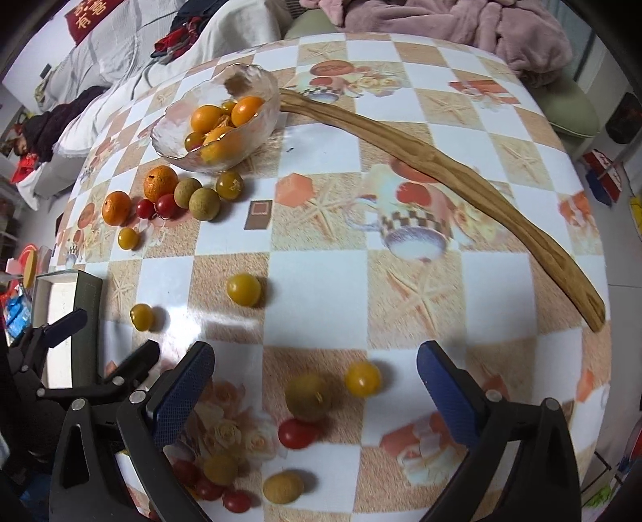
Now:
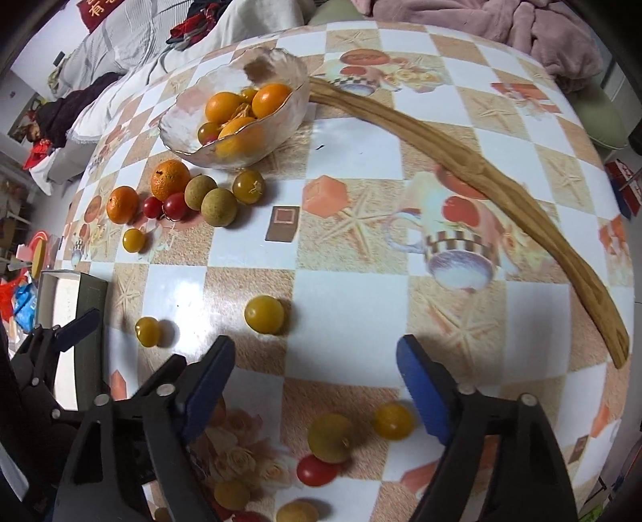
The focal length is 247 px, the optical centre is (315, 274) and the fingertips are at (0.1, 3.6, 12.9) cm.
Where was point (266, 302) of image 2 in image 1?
[246, 280]
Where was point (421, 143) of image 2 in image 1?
[377, 140]
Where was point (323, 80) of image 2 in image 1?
[293, 92]
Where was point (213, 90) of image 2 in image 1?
[197, 104]
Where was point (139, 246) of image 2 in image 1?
[132, 243]
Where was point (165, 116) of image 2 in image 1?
[155, 127]
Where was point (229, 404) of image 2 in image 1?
[215, 377]
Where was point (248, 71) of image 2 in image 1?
[228, 85]
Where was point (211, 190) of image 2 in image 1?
[197, 189]
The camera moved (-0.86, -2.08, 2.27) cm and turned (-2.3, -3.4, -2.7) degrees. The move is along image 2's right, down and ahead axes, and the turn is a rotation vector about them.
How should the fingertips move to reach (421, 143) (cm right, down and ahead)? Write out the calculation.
Match in image 1: (377, 140)
Lens distortion: too large to triangulate
Depth ≈ 14.1 cm
Right of the camera ≈ 7.3 cm
Down from the camera ≈ -8.9 cm
From the fingertips = (right, down, depth) - fingertips = (7.3, -8.9, 14.1) - (0.1, 3.6, 12.9) = (7.2, -12.5, 1.2) cm
Between the fingers? no
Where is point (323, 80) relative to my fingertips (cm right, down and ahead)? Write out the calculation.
Match in image 1: (293, 92)
Lens distortion: too large to triangulate
Depth ≈ 17.5 cm
Right of the camera ≈ 0.7 cm
Down from the camera ≈ -17.6 cm
From the fingertips = (right, down, depth) - fingertips = (0.7, -17.6, 17.5) - (0.1, 3.6, 12.9) = (0.6, -21.2, 4.6) cm
Between the fingers? no
